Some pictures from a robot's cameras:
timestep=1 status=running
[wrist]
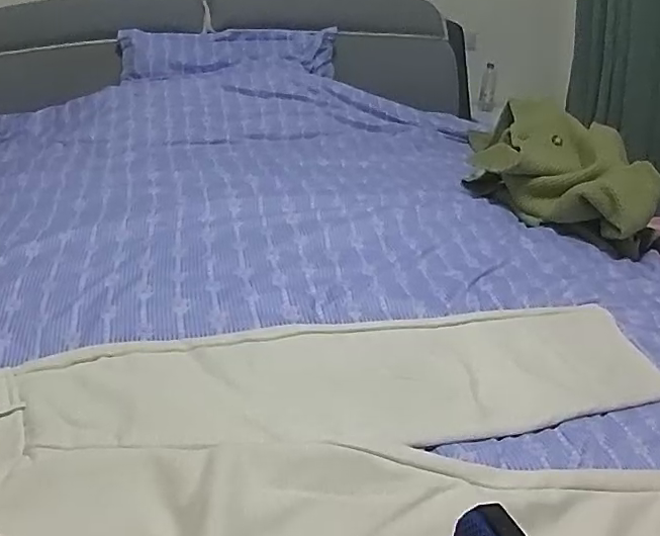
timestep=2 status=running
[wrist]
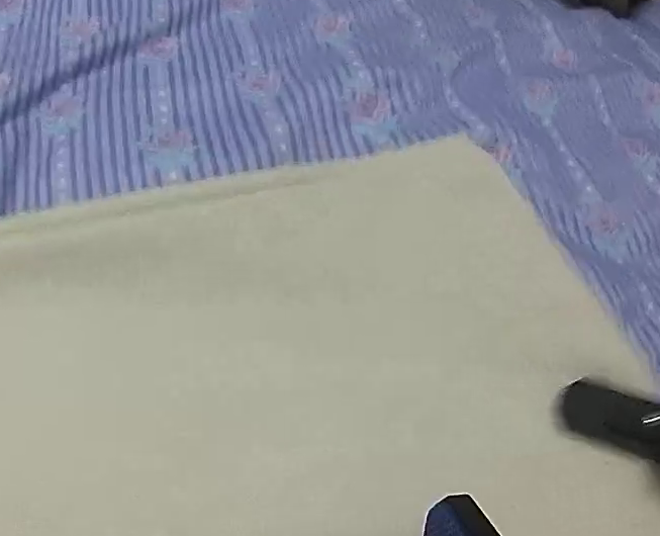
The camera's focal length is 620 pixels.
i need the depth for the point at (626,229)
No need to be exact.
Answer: 1 foot
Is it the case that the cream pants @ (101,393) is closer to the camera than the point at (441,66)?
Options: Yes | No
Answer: Yes
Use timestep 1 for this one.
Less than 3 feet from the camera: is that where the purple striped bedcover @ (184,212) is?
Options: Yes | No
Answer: No
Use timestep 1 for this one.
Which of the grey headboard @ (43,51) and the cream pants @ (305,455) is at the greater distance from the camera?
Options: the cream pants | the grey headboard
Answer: the grey headboard
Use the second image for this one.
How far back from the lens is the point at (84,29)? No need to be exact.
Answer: 1 foot
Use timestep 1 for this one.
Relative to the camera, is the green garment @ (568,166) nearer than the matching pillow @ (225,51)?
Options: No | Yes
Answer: Yes
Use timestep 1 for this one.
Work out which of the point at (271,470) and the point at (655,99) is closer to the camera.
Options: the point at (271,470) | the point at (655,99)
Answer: the point at (271,470)
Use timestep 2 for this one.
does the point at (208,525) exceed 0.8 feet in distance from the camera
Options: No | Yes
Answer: No
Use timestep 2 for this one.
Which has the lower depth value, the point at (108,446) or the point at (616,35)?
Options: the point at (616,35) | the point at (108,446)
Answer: the point at (108,446)
